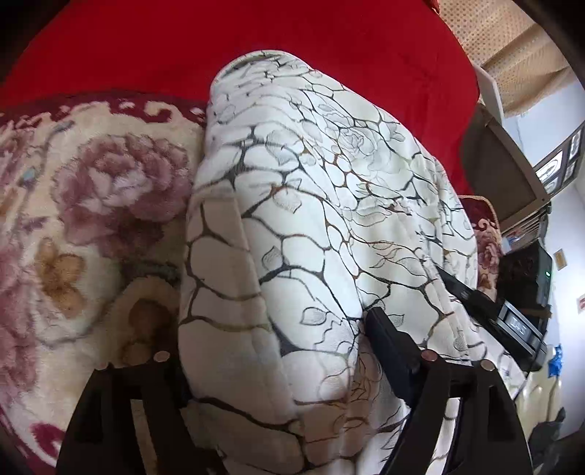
which one is more distant the surface at (234,327) or the surface at (430,126)
Options: the surface at (430,126) | the surface at (234,327)
the surface at (430,126)
What distance separates the surface at (151,379) from the camera?
Options: 20 millimeters | 36 millimeters | 64 millimeters
64 millimeters
Give me the range from the camera to the surface at (377,69).
Options: 613 millimeters | 1269 millimeters | 296 millimeters | 2626 millimeters
296 millimeters
If I'm looking through this camera, how far away is the surface at (259,412)?
Options: 65 millimeters | 38 millimeters
65 millimeters
Can you tell how far the surface at (397,361) is from the camera?
Options: 146 millimeters | 489 millimeters | 267 millimeters | 80 millimeters
80 millimeters
